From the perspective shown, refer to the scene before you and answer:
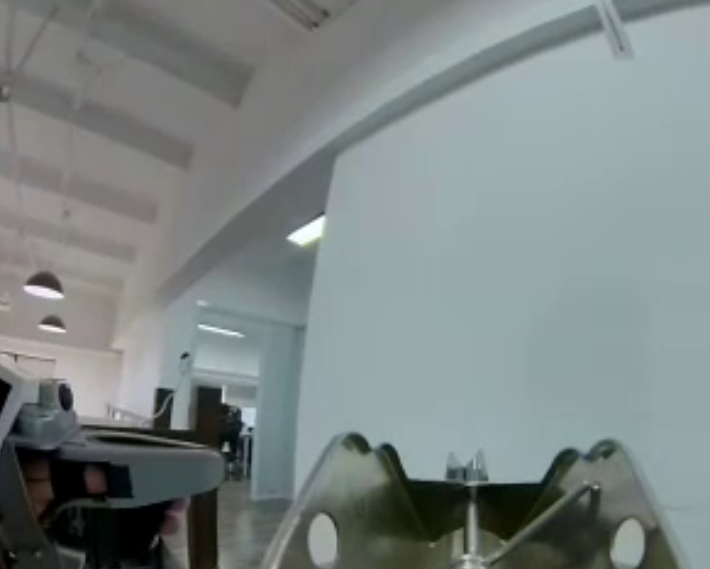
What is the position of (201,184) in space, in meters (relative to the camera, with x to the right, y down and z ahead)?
(-1.349, -0.882, 3.358)

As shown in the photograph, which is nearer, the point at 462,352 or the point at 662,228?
the point at 662,228

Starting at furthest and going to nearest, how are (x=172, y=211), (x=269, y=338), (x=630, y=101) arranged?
(x=269, y=338) → (x=172, y=211) → (x=630, y=101)

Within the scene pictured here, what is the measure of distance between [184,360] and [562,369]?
2.106m

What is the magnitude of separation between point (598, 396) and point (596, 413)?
30 mm

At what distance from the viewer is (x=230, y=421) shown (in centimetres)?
541.2

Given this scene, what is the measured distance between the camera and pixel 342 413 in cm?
100.0

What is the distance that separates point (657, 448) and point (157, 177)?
5.457 metres

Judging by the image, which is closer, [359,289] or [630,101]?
[630,101]

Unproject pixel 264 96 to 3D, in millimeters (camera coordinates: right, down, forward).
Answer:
(-672, -1312, 2652)

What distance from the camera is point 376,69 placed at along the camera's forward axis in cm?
142.5

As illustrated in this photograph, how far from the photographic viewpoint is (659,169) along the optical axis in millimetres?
531

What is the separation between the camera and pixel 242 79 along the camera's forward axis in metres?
3.206

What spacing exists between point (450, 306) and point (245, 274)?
4515mm

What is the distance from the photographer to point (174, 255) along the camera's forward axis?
335.6 cm

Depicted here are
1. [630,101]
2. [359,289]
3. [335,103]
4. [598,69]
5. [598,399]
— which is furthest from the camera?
[335,103]

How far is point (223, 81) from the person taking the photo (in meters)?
3.127

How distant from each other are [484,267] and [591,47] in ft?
2.108

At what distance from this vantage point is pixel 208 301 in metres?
4.767

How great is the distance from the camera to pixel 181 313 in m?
4.549

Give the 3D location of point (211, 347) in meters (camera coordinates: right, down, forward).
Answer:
(-1.987, 0.801, 5.142)

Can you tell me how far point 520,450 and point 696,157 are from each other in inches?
25.52

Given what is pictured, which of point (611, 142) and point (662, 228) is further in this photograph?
point (611, 142)
